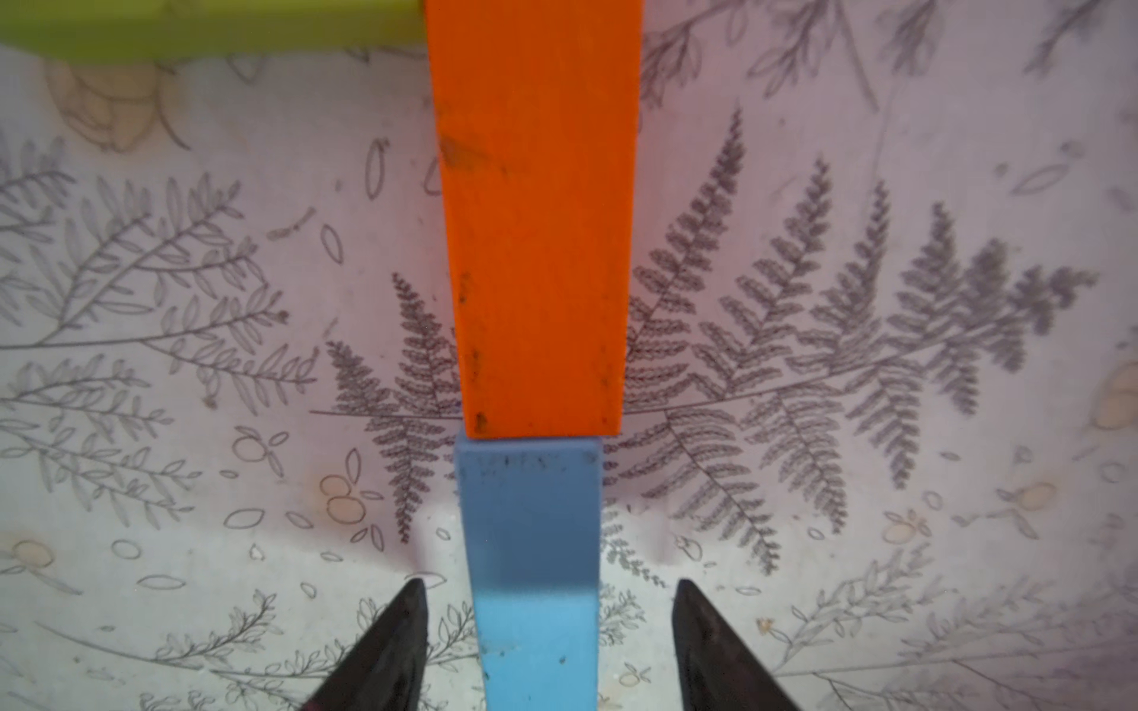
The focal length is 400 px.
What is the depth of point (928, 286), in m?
0.078
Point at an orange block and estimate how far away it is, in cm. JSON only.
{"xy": [535, 215], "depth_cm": 5.8}
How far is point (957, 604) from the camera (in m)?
0.110
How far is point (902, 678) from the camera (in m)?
0.120
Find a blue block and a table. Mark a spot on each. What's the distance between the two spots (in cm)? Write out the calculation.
Blue block: at (533, 541), depth ≈ 7.9 cm
Table: at (862, 432), depth ≈ 8.9 cm
Difference across the image ≈ 7.6 cm
Depth difference = 8.9 - 7.9 = 1.0 cm
Straight-line distance = √(difference across the image² + depth difference²) = √(7.6² + 1.0²) = 7.7 cm
